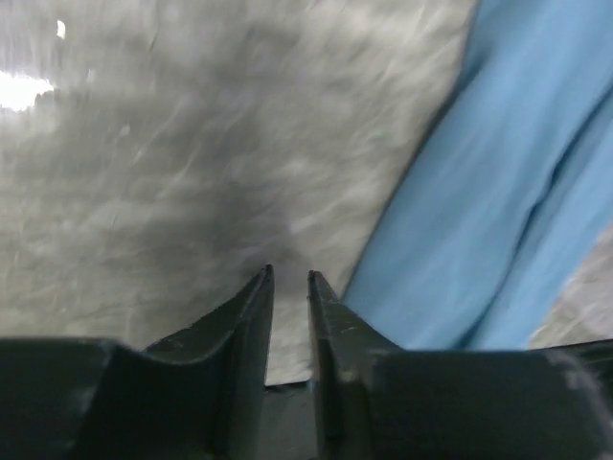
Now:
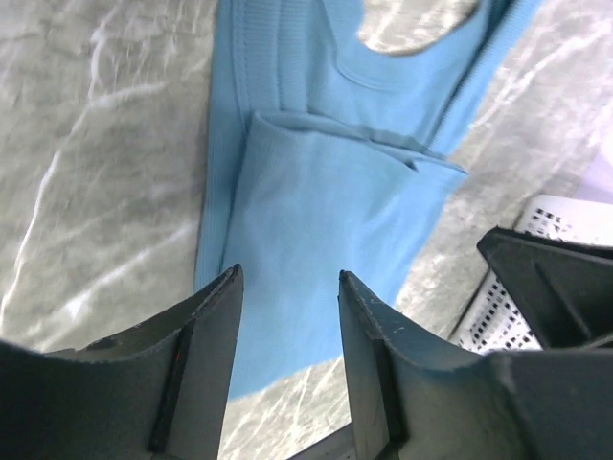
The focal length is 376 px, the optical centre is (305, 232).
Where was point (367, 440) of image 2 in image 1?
on the gripper
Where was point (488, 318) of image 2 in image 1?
out of view
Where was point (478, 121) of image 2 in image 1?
out of view
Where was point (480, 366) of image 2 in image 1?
on the gripper
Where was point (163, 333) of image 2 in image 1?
on the gripper
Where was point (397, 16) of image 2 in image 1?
out of view
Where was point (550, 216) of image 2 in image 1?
out of view
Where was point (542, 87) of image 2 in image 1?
out of view
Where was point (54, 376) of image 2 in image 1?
on the gripper
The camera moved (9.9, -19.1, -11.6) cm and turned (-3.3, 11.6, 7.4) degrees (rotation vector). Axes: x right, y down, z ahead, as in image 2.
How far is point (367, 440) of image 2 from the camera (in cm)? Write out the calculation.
Same point in image 1: it moves with the camera, so can't triangulate
Depth ≈ 8.1 cm
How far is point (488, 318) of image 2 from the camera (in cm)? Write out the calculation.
Same point in image 1: out of view, so can't triangulate
Depth ≈ 51.4 cm
